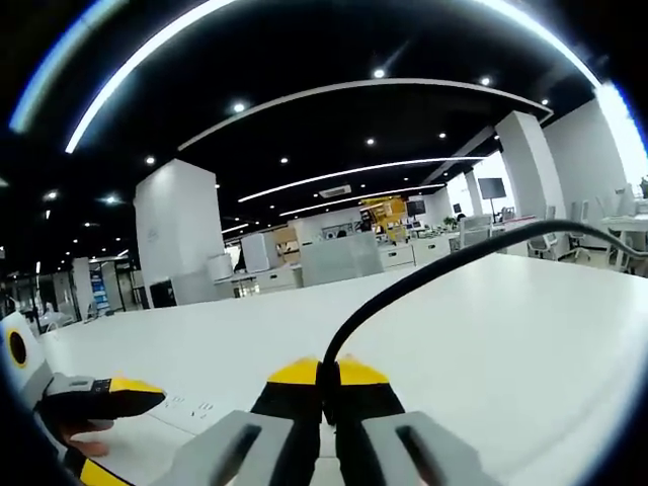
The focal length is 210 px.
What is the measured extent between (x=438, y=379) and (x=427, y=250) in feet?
6.598

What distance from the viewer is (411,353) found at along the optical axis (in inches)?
7.83

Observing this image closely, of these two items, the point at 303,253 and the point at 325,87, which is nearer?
the point at 303,253

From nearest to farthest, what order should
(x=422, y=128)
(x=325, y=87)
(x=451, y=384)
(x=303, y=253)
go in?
(x=451, y=384) → (x=303, y=253) → (x=325, y=87) → (x=422, y=128)

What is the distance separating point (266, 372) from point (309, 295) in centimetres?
39.9

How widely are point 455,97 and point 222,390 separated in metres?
4.041

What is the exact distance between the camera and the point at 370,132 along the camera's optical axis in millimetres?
3460

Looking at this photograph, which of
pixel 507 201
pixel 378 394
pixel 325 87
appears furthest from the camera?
pixel 507 201

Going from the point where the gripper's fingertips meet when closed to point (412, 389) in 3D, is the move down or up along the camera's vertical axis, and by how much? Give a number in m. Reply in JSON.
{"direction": "down", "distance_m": 0.054}

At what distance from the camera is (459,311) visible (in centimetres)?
26.4

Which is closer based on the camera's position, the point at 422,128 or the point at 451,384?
the point at 451,384

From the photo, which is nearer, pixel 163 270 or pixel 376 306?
pixel 376 306

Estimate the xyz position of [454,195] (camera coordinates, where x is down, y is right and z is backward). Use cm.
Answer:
(-177.6, 365.5, -522.3)

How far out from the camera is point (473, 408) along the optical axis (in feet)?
0.310

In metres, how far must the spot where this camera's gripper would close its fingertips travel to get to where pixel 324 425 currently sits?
0.071

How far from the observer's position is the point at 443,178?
205.65 inches

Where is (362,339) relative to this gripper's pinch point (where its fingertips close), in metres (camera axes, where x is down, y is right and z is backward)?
(0.053, 0.035, -0.135)

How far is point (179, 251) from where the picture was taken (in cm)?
217.5

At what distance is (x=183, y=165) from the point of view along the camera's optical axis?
2312mm

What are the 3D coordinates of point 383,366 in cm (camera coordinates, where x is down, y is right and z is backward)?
(11.0, 5.6, -19.2)

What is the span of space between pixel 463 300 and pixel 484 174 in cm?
662.6

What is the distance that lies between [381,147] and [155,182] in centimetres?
429.5

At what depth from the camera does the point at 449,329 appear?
0.731 ft

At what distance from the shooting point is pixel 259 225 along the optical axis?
17.827 ft

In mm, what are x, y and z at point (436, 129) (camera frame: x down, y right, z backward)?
(-2586, 2201, -3326)

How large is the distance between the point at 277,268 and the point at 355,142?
310.6 centimetres

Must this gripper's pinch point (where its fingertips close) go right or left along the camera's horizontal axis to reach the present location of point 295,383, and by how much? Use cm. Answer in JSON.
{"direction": "left", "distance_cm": 2.6}
